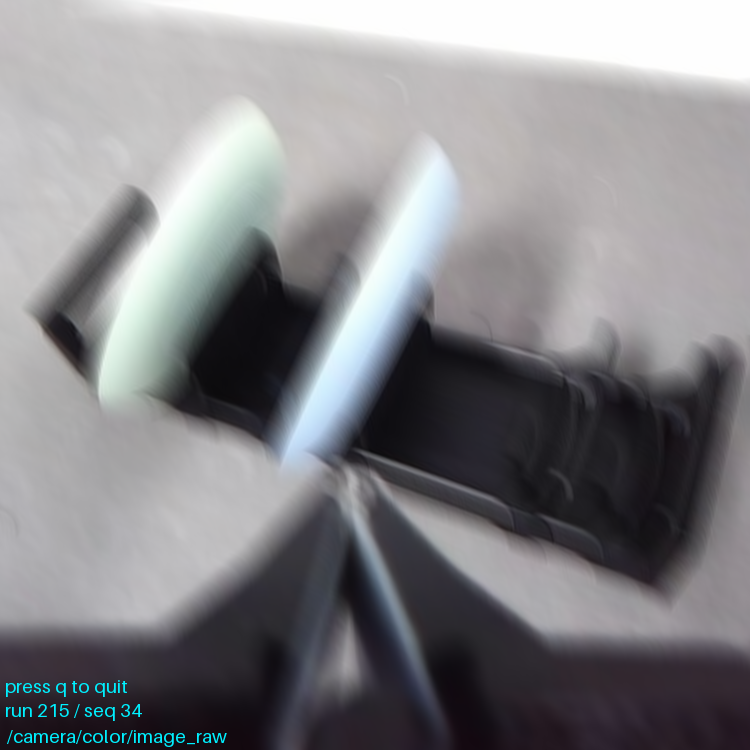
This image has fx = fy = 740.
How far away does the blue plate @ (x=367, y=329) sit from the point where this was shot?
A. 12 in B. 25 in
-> A
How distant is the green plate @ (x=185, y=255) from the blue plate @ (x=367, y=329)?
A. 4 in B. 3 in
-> A
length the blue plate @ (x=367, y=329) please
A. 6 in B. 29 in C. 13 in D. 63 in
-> A
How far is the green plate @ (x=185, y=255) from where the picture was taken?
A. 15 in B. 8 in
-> A
